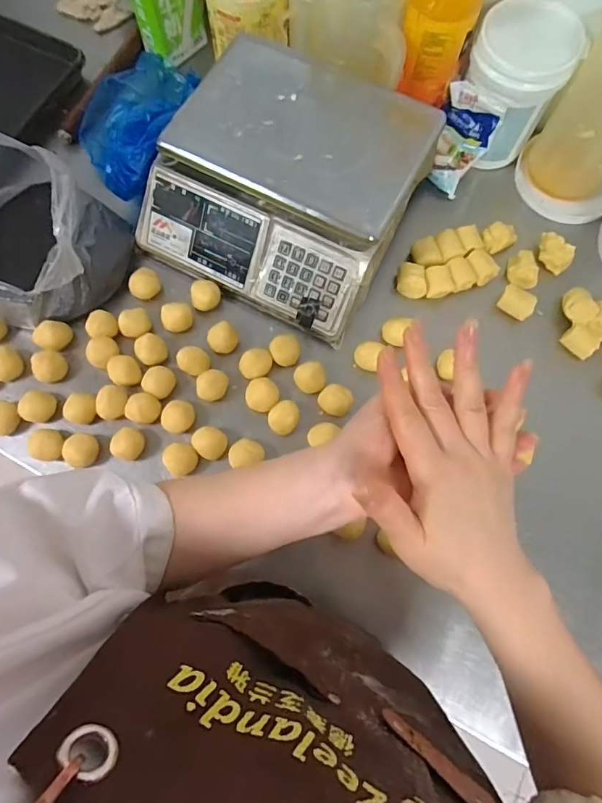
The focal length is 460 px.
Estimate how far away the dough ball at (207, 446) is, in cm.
59.2
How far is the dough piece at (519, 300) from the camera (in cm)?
64.6
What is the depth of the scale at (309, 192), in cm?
62.9
